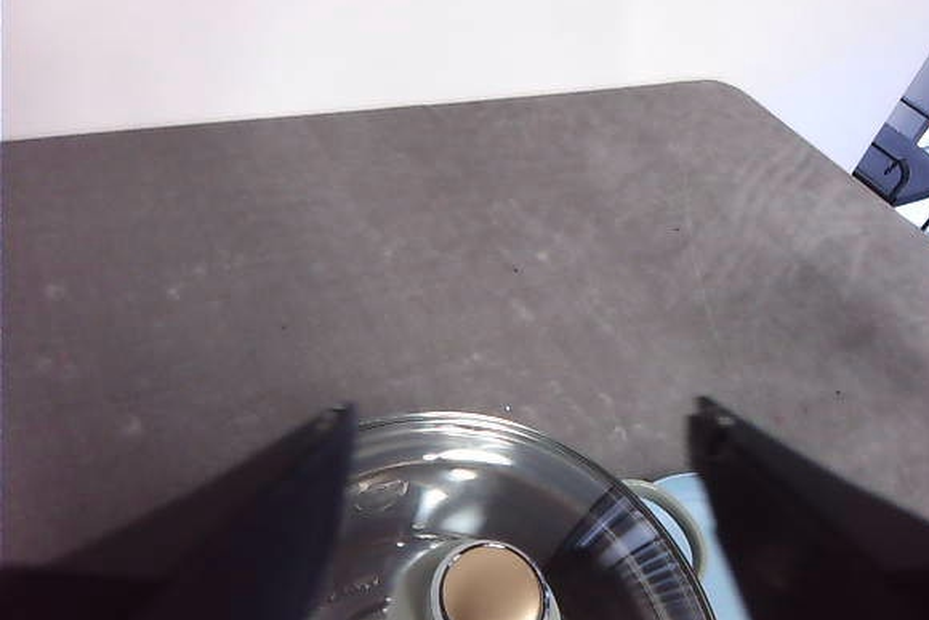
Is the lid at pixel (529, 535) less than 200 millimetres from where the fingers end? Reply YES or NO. NO
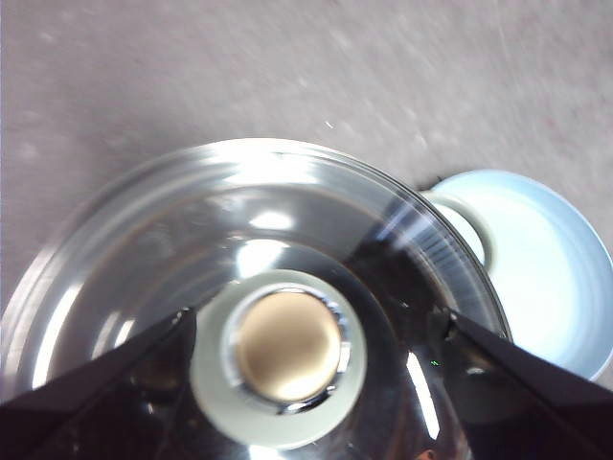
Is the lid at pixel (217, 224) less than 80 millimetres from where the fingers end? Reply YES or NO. NO
